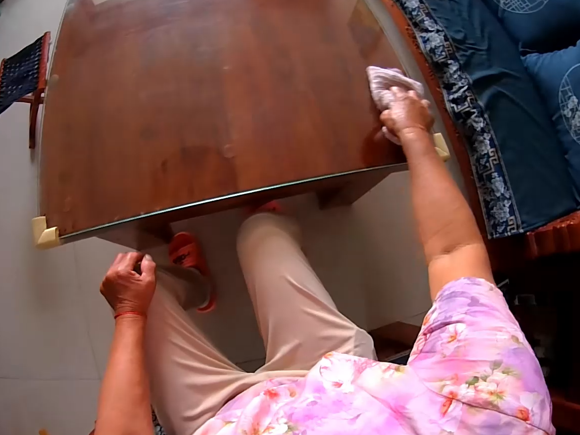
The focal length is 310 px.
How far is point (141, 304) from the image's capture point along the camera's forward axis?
415 mm

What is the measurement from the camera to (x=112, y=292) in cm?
40.4

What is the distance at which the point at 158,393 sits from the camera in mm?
410

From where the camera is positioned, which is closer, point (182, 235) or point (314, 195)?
point (182, 235)

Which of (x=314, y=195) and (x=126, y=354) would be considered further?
(x=314, y=195)

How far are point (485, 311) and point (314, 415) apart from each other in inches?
7.77

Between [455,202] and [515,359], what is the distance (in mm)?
234

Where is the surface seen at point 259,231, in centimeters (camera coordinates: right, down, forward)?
(-5.0, 2.3, 49.7)

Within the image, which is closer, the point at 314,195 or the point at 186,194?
the point at 186,194

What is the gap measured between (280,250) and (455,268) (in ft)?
0.887

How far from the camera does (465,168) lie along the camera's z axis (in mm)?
893

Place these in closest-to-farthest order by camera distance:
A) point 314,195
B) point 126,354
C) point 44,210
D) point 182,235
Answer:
point 126,354, point 44,210, point 182,235, point 314,195

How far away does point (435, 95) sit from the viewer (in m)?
0.981

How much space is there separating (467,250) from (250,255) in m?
0.328

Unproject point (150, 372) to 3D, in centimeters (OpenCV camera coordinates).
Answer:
(-22.4, 25.1, 41.6)

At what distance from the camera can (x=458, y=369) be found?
20.3cm

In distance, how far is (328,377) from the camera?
35.1cm

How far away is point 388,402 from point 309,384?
4.64 inches

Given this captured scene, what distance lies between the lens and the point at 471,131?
0.752m

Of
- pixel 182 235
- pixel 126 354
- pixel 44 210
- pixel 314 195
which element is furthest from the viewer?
pixel 314 195

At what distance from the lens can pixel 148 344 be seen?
0.432 metres

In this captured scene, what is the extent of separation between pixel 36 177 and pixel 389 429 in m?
0.663

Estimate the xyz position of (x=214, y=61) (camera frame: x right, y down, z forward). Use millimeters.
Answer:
(-142, -306, 533)
